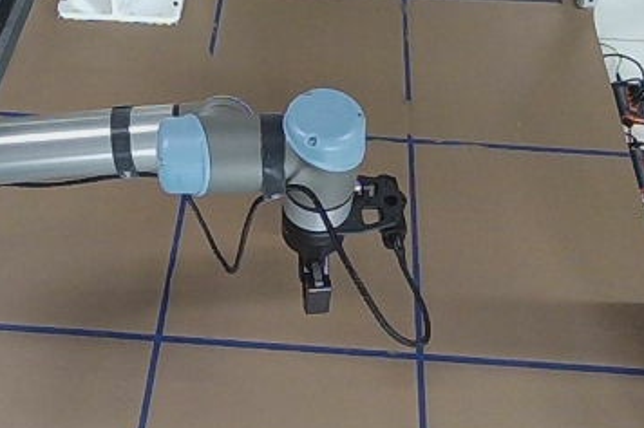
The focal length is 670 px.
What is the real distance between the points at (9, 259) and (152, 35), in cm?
54.4
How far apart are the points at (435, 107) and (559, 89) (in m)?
0.25
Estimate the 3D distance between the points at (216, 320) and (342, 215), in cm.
43.3
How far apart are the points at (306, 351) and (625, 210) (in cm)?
60.6
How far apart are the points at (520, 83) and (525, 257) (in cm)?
38.3
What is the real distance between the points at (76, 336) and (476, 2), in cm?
104.9
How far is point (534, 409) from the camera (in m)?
0.96
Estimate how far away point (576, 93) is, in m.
1.31
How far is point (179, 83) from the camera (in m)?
1.31
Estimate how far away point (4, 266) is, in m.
1.09
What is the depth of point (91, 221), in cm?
113.9
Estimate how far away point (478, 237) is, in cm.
112.1
